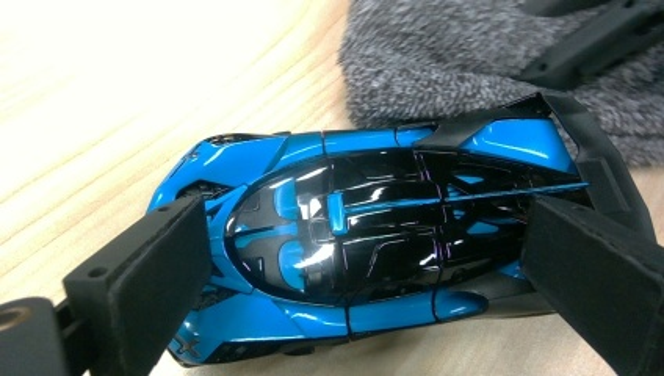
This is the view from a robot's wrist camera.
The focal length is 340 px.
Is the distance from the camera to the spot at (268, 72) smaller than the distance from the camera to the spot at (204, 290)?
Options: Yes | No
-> No
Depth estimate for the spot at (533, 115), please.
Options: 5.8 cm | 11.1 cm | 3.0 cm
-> 11.1 cm
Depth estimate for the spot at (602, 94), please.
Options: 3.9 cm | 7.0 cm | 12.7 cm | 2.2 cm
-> 12.7 cm
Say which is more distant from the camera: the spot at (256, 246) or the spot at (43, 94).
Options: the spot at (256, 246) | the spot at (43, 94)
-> the spot at (43, 94)
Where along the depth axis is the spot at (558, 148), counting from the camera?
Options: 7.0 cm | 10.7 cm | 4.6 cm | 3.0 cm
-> 10.7 cm
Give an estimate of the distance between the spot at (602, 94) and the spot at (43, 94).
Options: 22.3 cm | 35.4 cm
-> 22.3 cm
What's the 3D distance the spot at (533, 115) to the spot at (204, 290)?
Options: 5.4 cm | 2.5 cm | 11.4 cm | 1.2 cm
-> 11.4 cm
